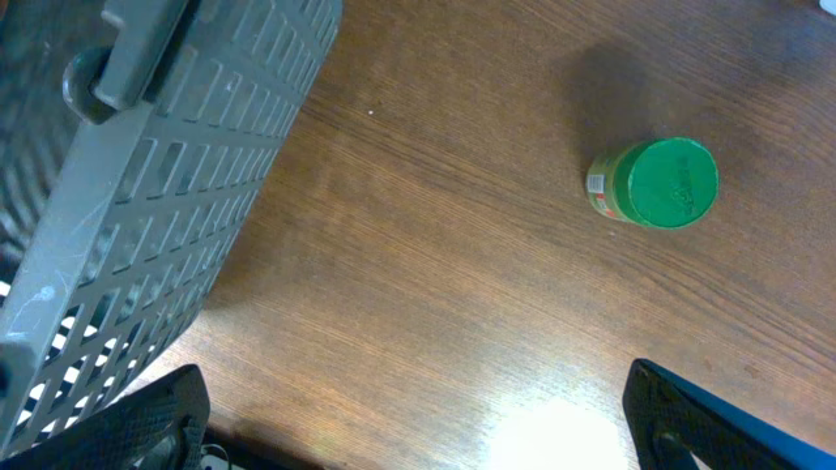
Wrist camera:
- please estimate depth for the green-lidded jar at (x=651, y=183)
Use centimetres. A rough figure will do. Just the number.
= 30
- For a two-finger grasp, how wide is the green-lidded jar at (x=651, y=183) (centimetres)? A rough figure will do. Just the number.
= 6
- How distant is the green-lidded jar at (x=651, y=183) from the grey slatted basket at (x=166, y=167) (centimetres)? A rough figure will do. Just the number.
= 30
